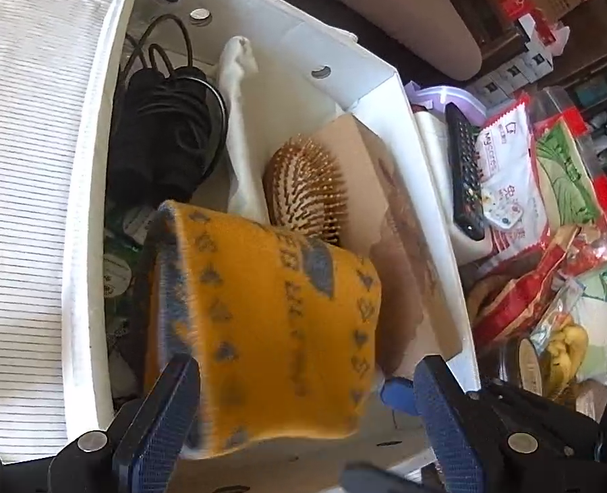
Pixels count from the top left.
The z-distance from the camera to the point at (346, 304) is 22.4 centimetres.
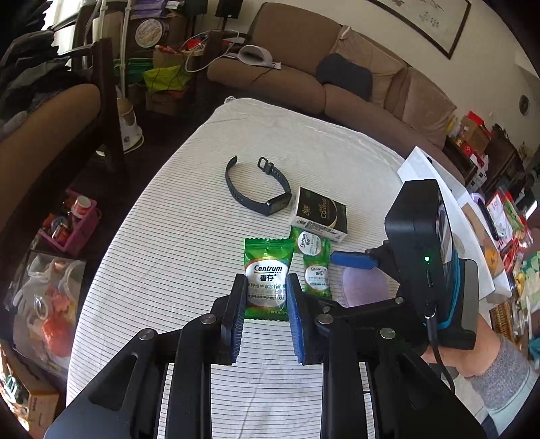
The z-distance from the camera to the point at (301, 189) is 26.9 centimetres.
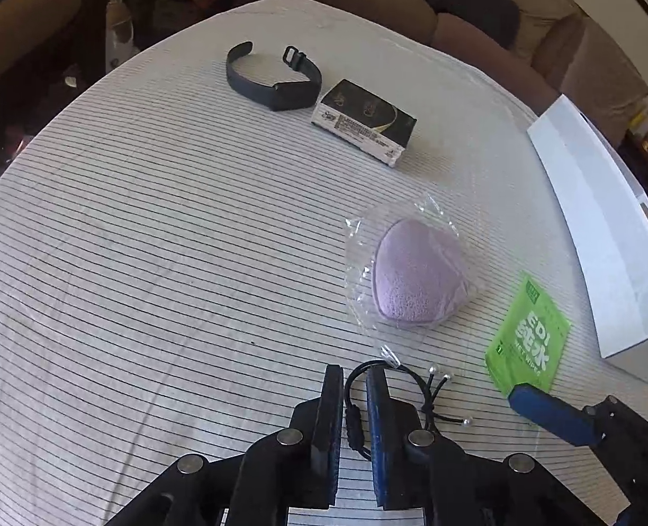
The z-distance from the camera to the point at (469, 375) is 17.2 centimetres.
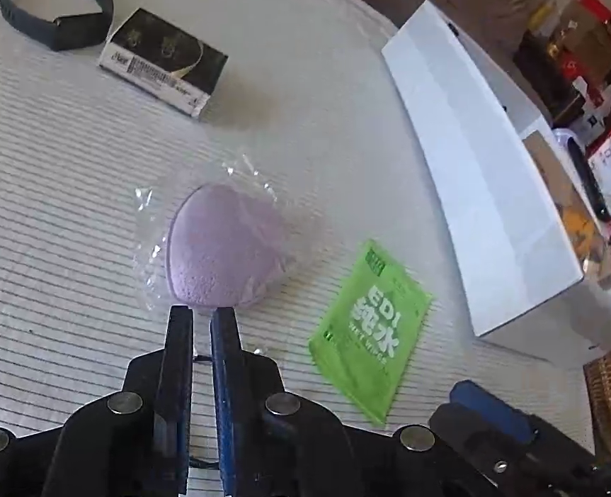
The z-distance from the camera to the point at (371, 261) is 30.0 centimetres.
